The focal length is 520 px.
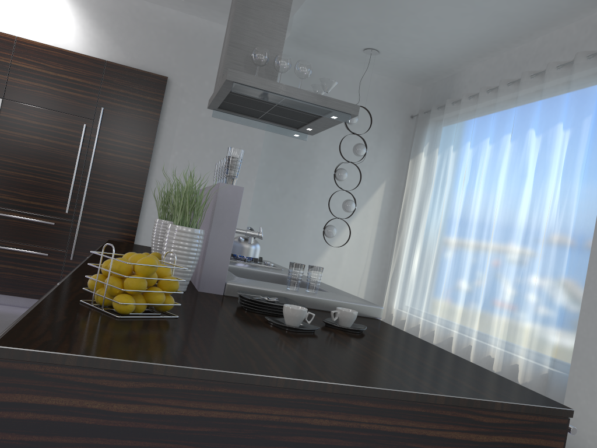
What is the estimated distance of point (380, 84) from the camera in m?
6.92

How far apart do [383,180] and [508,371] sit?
10.5ft

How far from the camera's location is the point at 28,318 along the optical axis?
112 cm

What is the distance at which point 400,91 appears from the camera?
701 cm

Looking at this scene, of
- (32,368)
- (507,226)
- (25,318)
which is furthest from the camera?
(507,226)

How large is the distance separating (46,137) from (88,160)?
1.39ft

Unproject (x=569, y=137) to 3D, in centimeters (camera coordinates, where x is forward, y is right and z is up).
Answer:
(426, 223, 71)

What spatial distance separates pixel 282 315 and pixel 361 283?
5.22 m

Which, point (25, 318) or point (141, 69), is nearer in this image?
point (25, 318)

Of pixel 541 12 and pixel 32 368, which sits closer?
pixel 32 368

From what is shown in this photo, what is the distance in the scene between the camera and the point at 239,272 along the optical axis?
3134 millimetres

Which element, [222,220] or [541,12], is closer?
[222,220]

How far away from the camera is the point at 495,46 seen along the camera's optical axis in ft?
17.7

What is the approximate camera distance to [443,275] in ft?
18.6

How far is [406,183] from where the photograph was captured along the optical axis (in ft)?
22.7

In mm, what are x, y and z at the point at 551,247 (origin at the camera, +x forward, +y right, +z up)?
(4234, 2075, -189)

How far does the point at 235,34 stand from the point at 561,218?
2.94 m

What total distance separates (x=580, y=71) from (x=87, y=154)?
14.8 feet

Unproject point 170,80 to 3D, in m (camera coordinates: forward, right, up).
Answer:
(5.30, -1.31, 1.47)

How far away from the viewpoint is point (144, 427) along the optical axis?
97cm

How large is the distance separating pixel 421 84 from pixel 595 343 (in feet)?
14.2

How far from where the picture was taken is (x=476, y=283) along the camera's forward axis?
16.7 ft

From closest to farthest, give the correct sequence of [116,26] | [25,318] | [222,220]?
[25,318] → [222,220] → [116,26]
